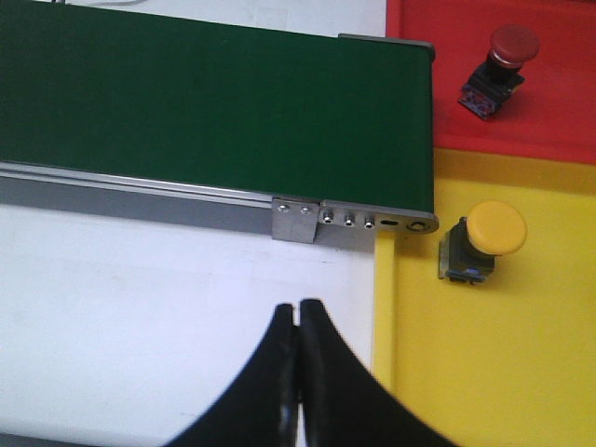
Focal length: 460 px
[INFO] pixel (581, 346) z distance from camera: 33.9 cm.
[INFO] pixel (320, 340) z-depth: 9.1 cm.
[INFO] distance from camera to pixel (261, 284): 35.3 cm.
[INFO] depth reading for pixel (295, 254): 36.6 cm.
